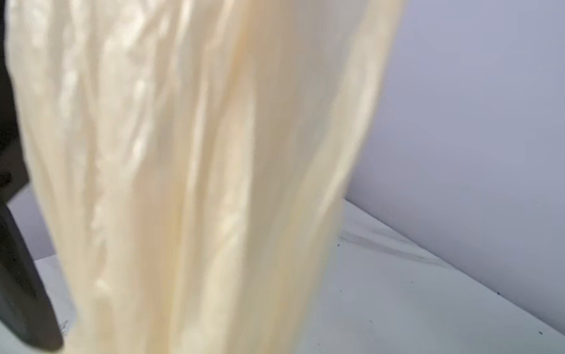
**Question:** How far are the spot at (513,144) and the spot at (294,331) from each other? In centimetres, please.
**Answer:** 51.3 cm.

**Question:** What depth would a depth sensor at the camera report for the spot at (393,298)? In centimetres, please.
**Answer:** 54.7 cm.

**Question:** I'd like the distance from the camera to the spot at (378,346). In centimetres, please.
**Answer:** 48.2 cm.

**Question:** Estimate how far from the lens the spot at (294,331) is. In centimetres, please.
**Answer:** 7.1 cm.

